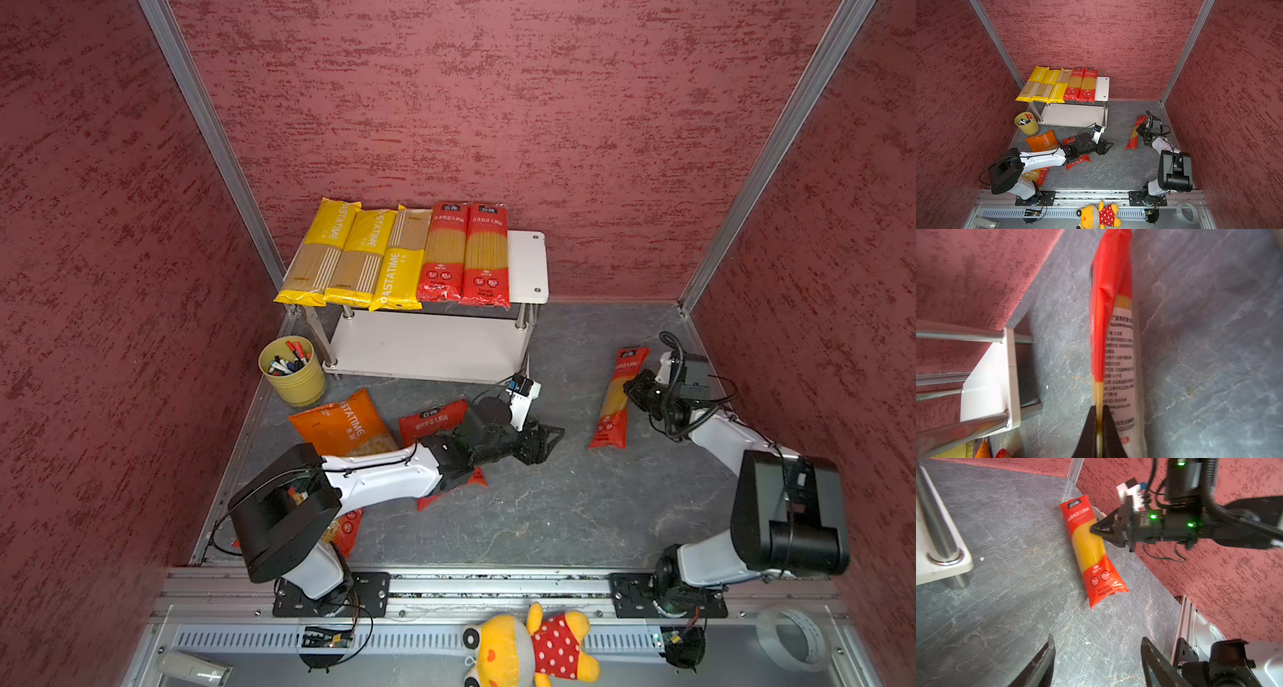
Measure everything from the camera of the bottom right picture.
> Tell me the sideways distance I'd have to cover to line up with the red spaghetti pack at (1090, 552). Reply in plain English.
Roughly 1.4 centimetres to the left.
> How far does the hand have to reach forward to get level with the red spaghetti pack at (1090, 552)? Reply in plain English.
The red spaghetti pack at (1090, 552): 23.0 centimetres.
